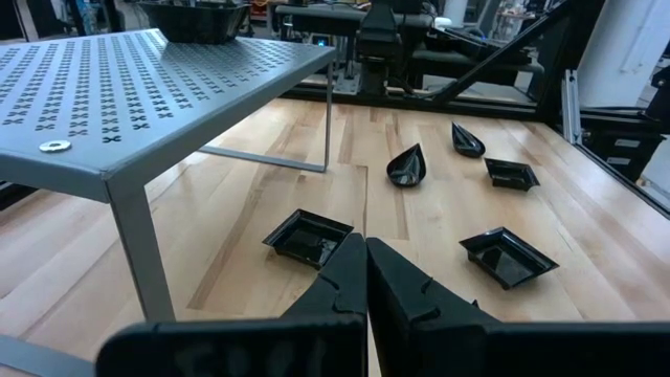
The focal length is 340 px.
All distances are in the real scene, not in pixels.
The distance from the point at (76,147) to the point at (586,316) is 356 mm.
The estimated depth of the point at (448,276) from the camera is 304 mm.
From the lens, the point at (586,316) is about 273 mm away.
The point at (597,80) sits 2711 mm from the camera.
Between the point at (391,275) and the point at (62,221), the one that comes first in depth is the point at (391,275).
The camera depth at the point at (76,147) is 130 mm.
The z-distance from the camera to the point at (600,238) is 370 mm.
